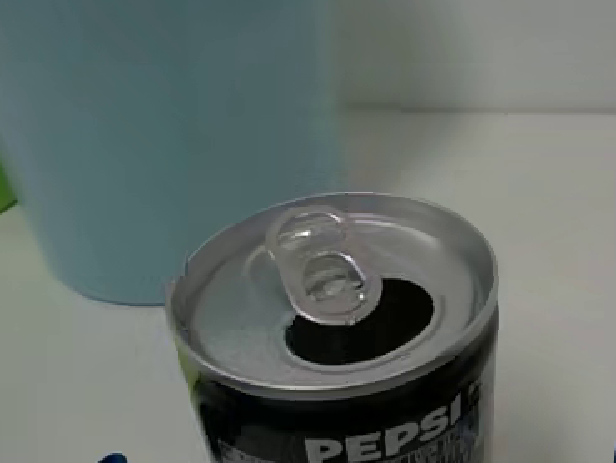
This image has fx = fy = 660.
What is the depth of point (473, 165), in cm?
35.7
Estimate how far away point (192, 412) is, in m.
0.23
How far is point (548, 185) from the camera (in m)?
0.33
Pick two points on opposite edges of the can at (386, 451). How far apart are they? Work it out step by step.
Real size ≈ 4.8 cm
Opposite edges: (210, 451), (488, 451)
Apparent size = 488 - 210 = 278 px
